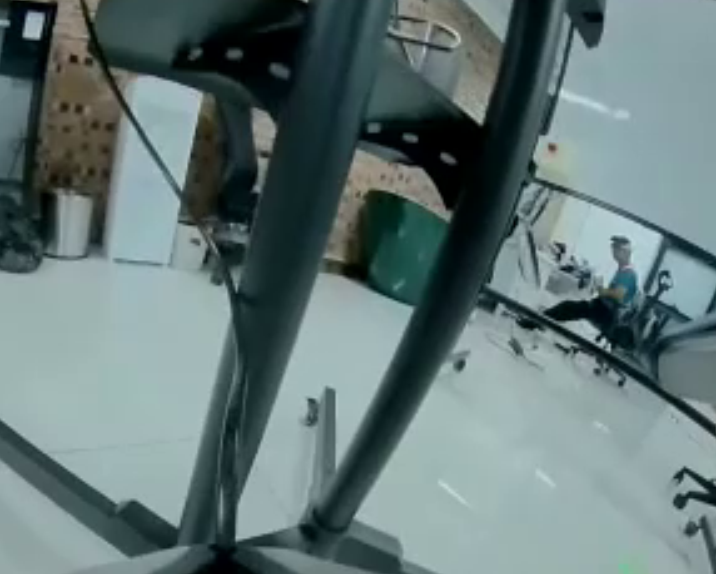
The range from the camera to the point at 121,359 is 2.7 ft.
The point at 494,226 has a depth from the camera of 1.2 ft.
The segment joining the point at 98,279 and the point at 101,114 has a length of 3.0 ft.
The point at 98,279 is farther from the camera than the point at 489,505 by 1.2 ft.
